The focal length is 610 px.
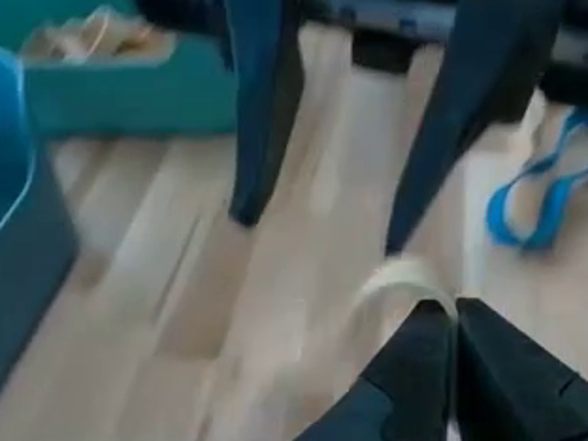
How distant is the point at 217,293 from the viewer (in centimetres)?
37.8

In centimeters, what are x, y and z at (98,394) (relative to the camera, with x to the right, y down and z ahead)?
(-10.1, 9.3, 34.4)

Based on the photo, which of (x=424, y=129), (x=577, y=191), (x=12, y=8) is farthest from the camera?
(x=12, y=8)

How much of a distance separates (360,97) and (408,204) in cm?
34.7

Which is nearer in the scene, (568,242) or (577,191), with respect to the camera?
(568,242)

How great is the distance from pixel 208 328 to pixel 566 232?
0.728 ft

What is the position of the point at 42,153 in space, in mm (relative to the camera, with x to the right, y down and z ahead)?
(-138, -37, 369)

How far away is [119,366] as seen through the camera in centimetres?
35.4

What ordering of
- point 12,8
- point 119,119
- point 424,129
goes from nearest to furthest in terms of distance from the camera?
point 424,129 < point 119,119 < point 12,8

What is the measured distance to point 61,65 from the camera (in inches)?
17.54

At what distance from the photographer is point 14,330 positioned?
0.363 metres

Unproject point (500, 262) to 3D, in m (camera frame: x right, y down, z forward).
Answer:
(0.123, 0.025, 0.351)

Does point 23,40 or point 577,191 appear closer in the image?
point 577,191

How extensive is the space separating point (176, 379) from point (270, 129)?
0.690 feet

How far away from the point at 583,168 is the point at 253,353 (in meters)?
0.245

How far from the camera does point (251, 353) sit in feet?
1.127

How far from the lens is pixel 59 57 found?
20.59 inches

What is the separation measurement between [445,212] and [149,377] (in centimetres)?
20.1

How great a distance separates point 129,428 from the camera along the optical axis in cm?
32.7

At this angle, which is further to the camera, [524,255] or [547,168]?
[547,168]

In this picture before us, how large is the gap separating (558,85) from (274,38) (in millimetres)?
99

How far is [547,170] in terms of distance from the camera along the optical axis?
379 millimetres

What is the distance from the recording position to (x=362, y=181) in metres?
0.422
